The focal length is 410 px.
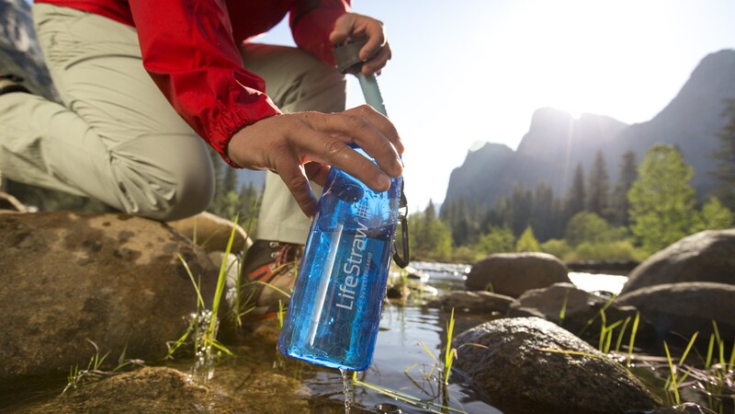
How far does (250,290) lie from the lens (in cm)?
275

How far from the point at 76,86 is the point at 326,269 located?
95.6 inches

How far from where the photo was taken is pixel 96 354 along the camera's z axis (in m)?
1.79

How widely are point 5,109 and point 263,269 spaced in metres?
1.91

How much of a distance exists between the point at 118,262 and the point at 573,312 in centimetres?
359

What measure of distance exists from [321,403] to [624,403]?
1.35 meters

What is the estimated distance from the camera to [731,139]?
170 feet

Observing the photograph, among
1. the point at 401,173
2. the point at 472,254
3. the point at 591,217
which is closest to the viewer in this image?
the point at 401,173

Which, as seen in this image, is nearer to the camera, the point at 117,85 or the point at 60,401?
the point at 60,401

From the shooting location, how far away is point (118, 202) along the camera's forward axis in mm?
2707

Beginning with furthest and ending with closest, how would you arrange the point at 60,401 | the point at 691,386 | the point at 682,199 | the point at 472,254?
the point at 472,254, the point at 682,199, the point at 691,386, the point at 60,401

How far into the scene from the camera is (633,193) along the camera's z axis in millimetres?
38375

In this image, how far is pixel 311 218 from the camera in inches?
55.4

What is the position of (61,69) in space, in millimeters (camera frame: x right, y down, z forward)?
(-2003, -898, 2711)

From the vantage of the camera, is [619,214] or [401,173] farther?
[619,214]

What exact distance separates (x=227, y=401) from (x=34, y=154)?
2.29m

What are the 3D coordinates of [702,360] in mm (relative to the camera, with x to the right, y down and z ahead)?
(2343, 1070, 2900)

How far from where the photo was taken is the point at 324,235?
1265 millimetres

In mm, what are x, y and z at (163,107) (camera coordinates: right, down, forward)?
(-1285, -629, 2617)

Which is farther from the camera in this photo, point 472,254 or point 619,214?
point 619,214

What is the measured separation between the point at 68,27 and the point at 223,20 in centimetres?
175

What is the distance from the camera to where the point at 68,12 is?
8.46 feet

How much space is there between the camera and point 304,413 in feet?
4.50
